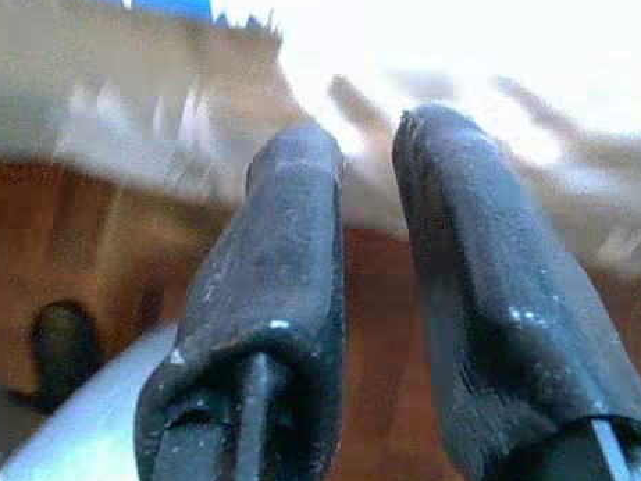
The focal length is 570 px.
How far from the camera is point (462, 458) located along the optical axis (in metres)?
0.070

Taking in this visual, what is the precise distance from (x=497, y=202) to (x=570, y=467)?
0.032 meters

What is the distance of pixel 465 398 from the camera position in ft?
0.217

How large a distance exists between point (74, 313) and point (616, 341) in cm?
75.2

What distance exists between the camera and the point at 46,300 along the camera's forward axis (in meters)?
0.740

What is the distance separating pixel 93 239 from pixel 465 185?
0.734 meters

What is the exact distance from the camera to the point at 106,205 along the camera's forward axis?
72.8 cm

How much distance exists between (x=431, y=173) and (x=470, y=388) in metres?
0.028

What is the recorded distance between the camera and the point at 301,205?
0.067 metres

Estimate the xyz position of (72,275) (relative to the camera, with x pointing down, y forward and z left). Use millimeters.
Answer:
(44, 736, 319)

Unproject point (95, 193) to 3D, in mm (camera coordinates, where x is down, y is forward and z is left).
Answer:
(-61, 729, 291)

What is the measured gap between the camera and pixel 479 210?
64 mm

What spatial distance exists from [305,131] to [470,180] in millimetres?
30

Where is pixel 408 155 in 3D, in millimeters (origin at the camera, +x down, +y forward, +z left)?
(-14, 88, -14)

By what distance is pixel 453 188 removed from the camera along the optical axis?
6.8 cm

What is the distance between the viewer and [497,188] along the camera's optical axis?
67 mm

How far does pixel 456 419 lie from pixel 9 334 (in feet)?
2.630

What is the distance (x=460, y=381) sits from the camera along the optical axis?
0.065 m
